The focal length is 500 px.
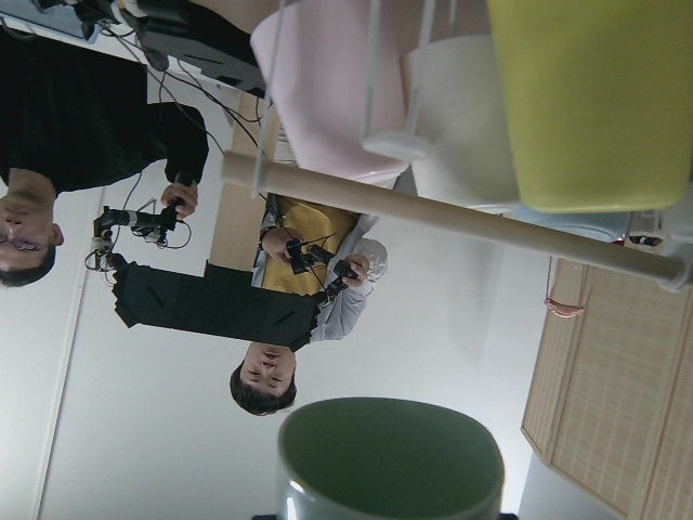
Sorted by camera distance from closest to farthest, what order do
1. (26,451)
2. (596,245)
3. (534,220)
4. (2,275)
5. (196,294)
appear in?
(596,245) → (534,220) → (196,294) → (2,275) → (26,451)

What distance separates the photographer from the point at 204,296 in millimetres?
1082

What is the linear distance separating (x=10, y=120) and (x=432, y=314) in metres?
1.952

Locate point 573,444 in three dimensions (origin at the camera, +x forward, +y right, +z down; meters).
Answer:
(2.044, 0.919, 0.738)

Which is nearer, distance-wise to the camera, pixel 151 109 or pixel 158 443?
pixel 151 109

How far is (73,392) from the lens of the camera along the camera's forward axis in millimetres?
2338

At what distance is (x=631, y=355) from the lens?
1805 millimetres

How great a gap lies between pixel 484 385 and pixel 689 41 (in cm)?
271.0

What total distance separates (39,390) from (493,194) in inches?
102.75

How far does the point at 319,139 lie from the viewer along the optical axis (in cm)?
23.6

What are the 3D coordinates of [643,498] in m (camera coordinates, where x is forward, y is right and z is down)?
(1.619, 0.959, 0.763)

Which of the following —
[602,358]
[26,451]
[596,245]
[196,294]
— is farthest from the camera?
[26,451]

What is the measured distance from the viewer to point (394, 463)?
0.584 ft

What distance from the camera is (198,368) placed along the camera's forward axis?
243.3 cm

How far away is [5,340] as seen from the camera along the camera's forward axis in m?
2.248

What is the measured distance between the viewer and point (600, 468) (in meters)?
1.857

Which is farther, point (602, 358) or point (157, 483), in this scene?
point (157, 483)

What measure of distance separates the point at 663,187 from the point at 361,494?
0.465ft

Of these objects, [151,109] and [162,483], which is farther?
[162,483]

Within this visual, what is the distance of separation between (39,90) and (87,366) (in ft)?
4.659

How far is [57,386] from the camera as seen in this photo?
2317mm

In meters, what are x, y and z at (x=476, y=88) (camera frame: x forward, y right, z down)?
(0.244, 0.063, -0.085)

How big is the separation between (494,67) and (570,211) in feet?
0.322
